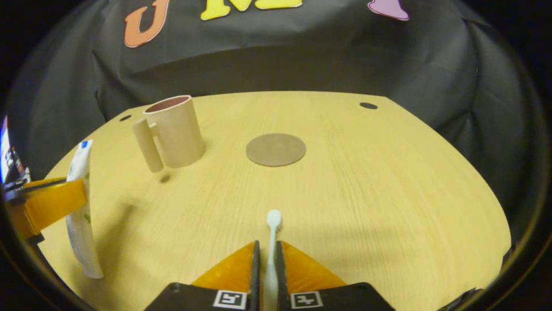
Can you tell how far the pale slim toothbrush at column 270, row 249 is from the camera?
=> Looks like 0.131m.
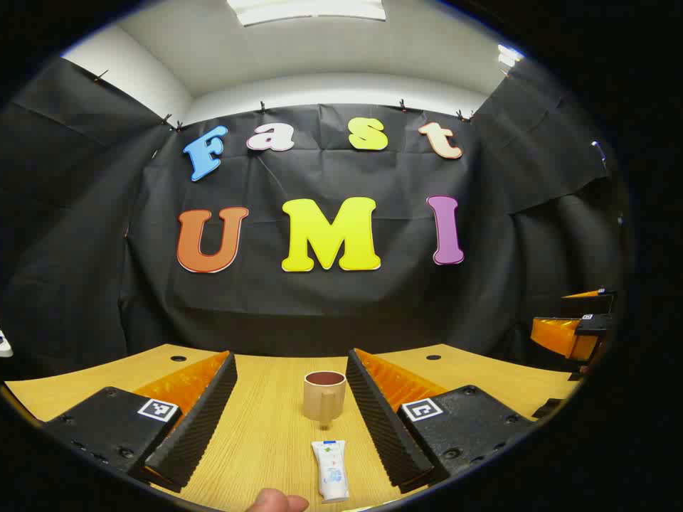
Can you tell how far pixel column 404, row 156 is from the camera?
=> Looks like 0.938m.
